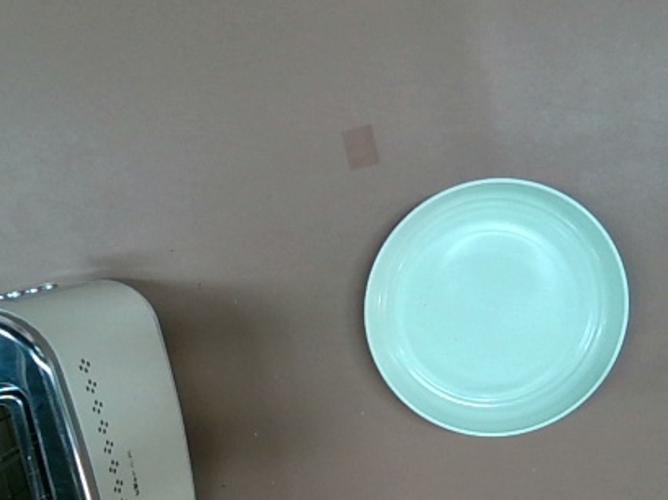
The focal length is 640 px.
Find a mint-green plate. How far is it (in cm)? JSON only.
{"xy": [495, 299], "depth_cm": 49.7}
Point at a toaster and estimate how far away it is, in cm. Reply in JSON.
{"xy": [31, 396], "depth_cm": 35.1}
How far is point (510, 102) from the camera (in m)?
0.475
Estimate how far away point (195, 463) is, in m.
0.549
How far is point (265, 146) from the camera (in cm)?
49.3
